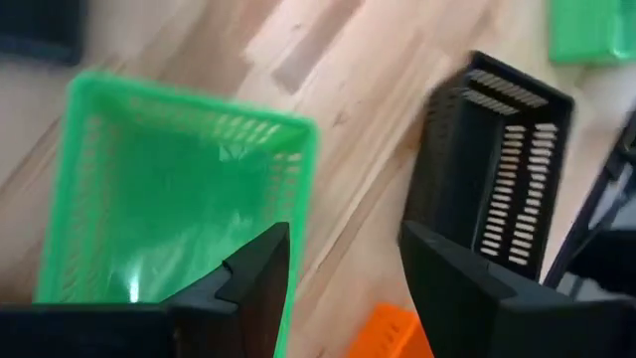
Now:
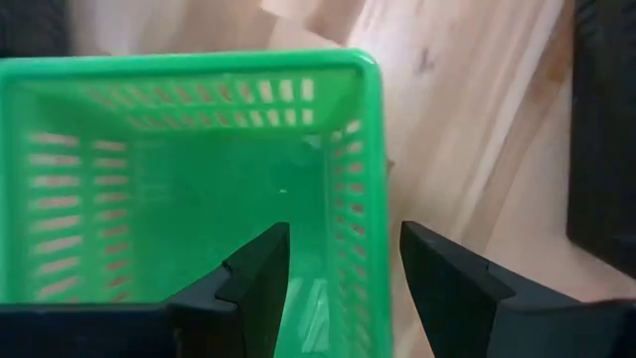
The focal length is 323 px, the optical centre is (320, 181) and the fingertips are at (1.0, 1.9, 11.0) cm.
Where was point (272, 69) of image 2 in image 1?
[260, 117]
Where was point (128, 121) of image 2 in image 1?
[133, 116]
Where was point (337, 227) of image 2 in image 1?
[267, 216]
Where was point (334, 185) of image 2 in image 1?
[270, 187]
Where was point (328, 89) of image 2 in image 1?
[284, 132]
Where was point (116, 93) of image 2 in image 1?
[143, 103]
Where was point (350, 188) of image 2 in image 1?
[283, 193]
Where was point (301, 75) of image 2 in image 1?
[274, 123]
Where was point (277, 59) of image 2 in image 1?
[266, 114]
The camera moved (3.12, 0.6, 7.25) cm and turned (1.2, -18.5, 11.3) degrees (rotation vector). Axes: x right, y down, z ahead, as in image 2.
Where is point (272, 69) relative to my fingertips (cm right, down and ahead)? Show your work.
In image 1: (260, 117)
Lens distortion: small
Without the rotation = (260, 117) rotated by (-1.2, 18.5, -11.3) degrees = (354, 127)
Shift in x = 354 − 272 = 82 px
Pixels from centre = 354 − 320 = 34 px
Depth = (focal length × move right − pixels from centre × move ahead) ÷ shift = (323 × 3.12 − 34 × 7.25) ÷ 82 = (1007.76 − 246.5) ÷ 82 = 761.26 ÷ 82 = 9.3 cm
Right of the camera = (x − centre x) × depth ÷ focal length = (272 − 320) × 9.3 ÷ 323 = -1.4 cm
Down from the camera = (y − centre y) × depth ÷ focal length = (69 − 181) × 9.3 ÷ 323 = -3.2 cm
Offset = (right, down, depth) − fingertips = (-1.4, -3.2, 9.3) − (1.0, 1.9, 11.0) = (-2.4, -5.1, -1.7) cm
Would the fingertips close on that exact spot? no
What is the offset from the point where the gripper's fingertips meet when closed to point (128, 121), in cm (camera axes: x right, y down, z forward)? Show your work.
In image 1: (133, 116)
Lens distortion: small
Without the rotation = (133, 116) rotated by (-1.2, 18.5, -11.3) degrees = (247, 154)
Shift in x = 247 − 128 = 119 px
Pixels from centre = 247 − 320 = -73 px
Depth = (focal length × move right − pixels from centre × move ahead) ÷ shift = (323 × 3.12 − (-73) × 7.25) ÷ 119 = (1007.76 − (-529.25)) ÷ 119 = 1537.01 ÷ 119 = 12.9 cm
Right of the camera = (x − centre x) × depth ÷ focal length = (128 − 320) × 12.9 ÷ 323 = -7.7 cm
Down from the camera = (y − centre y) × depth ÷ focal length = (121 − 181) × 12.9 ÷ 323 = -2.4 cm
Offset = (right, down, depth) − fingertips = (-7.7, -2.4, 12.9) − (1.0, 1.9, 11.0) = (-8.7, -4.3, 1.9) cm
Would the fingertips close on that exact spot? no
